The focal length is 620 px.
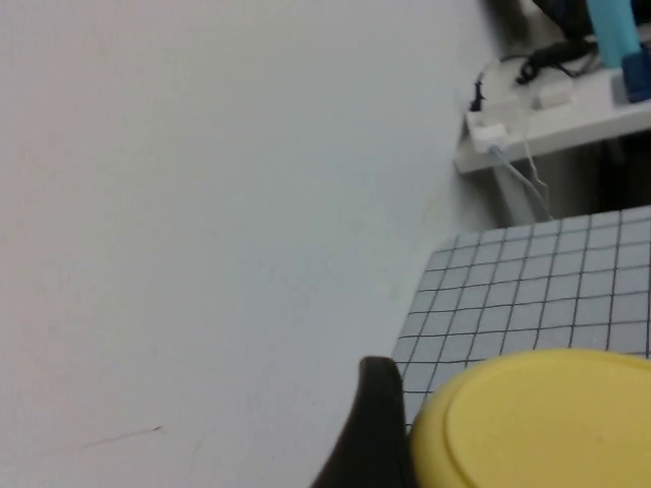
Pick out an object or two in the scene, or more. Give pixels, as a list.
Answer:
- cup [539, 426]

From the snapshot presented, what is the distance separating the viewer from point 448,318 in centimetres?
86.2

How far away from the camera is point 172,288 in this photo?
0.527 meters

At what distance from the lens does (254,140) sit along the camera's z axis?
24.71 inches

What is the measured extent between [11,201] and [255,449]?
321 millimetres

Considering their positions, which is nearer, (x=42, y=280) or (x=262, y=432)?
(x=42, y=280)

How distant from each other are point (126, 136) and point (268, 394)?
11.24 inches

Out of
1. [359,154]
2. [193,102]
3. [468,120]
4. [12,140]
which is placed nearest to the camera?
[12,140]

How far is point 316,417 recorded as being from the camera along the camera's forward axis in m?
0.687

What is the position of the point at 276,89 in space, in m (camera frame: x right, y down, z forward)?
(-0.055, -0.172, 0.663)

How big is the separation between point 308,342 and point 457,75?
2.143ft

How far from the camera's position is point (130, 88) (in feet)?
1.648

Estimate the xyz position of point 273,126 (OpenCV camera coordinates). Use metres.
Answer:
(-0.058, -0.131, 0.655)

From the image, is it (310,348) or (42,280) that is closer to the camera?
(42,280)

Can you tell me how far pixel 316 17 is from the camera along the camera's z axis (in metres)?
0.738

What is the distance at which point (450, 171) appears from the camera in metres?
1.070

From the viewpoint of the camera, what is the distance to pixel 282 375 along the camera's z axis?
64.4 cm

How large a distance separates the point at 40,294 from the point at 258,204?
246 mm
